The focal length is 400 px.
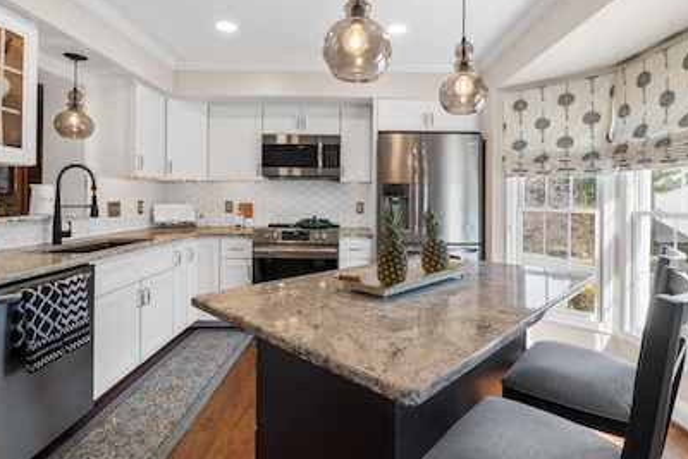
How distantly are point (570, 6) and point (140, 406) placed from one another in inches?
135

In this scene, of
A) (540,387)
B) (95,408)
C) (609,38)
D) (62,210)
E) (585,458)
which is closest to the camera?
(585,458)

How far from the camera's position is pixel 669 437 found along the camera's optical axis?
2.19 meters

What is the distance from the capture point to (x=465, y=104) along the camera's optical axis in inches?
73.1

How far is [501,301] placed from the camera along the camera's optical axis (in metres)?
1.31

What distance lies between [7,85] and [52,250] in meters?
1.05

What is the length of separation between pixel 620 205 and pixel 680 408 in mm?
1271

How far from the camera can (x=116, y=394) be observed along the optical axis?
2716 millimetres

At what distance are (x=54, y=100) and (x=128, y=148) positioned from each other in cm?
59

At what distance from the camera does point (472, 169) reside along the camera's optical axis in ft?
11.3

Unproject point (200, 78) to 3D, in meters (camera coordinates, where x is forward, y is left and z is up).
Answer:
(3.73, 1.35, 1.47)

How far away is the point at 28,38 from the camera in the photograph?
216 centimetres

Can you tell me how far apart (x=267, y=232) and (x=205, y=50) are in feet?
5.66

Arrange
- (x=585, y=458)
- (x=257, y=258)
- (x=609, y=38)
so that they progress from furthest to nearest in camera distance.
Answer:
(x=257, y=258) → (x=609, y=38) → (x=585, y=458)

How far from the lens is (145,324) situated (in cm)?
308

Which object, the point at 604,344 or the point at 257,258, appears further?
the point at 257,258

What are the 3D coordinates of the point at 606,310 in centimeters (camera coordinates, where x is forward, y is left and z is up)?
(287, -194, -57)

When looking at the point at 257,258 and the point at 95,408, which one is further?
the point at 257,258

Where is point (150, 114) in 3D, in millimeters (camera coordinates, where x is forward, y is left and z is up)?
(3524, 1697, 1050)

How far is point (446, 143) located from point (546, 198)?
3.12 ft

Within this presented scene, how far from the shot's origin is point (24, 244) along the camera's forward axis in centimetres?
271

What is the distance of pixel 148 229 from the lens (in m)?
4.06

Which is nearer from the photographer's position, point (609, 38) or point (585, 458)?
point (585, 458)
